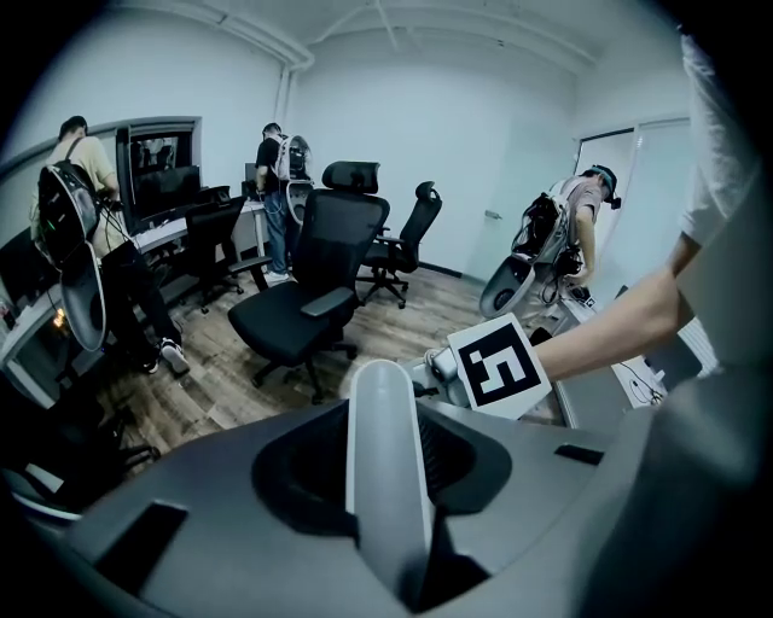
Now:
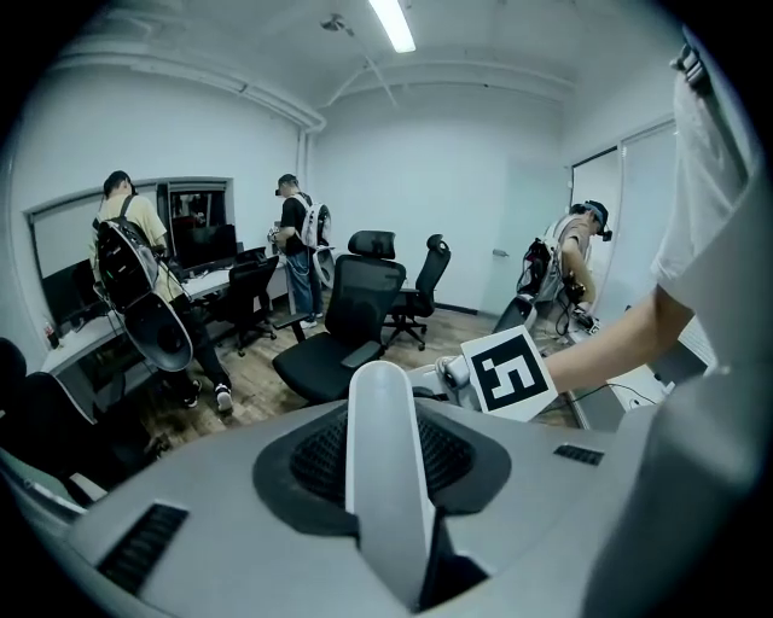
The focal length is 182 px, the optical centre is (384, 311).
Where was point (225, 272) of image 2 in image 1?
[184, 218]
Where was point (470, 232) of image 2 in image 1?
[463, 188]
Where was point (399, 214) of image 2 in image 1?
[387, 161]
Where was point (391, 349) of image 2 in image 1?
[369, 306]
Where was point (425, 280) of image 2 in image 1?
[411, 231]
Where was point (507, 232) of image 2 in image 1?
[503, 194]
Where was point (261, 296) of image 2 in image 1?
[225, 244]
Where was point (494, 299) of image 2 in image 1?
[481, 264]
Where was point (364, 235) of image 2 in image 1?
[342, 167]
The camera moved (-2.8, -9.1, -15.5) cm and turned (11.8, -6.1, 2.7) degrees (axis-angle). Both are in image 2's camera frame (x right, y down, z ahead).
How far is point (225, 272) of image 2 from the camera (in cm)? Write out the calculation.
Same point in image 1: (184, 218)
Lens distortion: too large to triangulate
Estimated depth ≈ 148.3 cm
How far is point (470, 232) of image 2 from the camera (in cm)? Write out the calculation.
Same point in image 1: (463, 188)
Lens distortion: too large to triangulate
Estimated depth ≈ 224.7 cm
